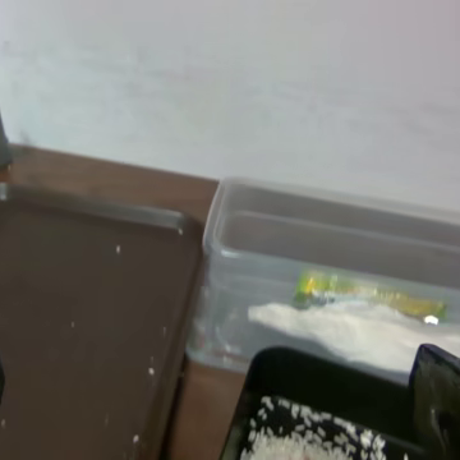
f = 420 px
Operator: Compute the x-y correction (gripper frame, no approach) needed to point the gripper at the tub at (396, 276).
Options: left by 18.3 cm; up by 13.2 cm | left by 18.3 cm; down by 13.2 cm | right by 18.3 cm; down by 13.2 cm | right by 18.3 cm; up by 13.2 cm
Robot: right by 18.3 cm; down by 13.2 cm
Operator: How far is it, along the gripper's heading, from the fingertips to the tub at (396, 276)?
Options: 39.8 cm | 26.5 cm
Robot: 26.5 cm
